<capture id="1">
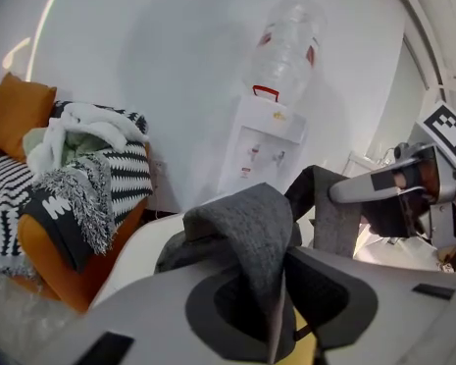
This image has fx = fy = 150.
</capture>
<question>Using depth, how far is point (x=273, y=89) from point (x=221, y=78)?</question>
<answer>About 0.302 metres.</answer>
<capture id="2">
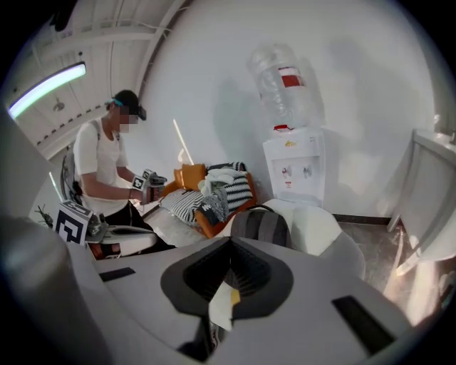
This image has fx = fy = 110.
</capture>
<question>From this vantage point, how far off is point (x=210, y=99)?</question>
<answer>About 0.869 metres.</answer>
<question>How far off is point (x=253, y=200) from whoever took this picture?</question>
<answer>About 1.060 metres.</answer>
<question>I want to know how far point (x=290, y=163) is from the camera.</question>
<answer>About 0.481 metres.</answer>
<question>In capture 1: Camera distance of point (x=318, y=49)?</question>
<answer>About 0.366 metres.</answer>
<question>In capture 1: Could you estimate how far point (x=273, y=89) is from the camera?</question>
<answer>About 0.452 metres.</answer>
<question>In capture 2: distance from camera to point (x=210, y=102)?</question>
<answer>About 0.886 metres.</answer>
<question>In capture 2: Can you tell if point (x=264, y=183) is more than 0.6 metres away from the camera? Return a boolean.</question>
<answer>True</answer>
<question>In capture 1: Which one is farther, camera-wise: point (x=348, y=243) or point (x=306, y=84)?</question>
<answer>Point (x=306, y=84).</answer>
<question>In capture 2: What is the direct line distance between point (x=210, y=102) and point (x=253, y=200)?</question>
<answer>About 1.064 metres.</answer>
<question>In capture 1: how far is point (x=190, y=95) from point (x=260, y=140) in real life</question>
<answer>About 0.425 metres.</answer>
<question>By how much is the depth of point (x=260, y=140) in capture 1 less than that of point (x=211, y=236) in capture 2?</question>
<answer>0.258 metres.</answer>
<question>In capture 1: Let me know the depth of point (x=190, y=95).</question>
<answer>About 0.645 metres.</answer>
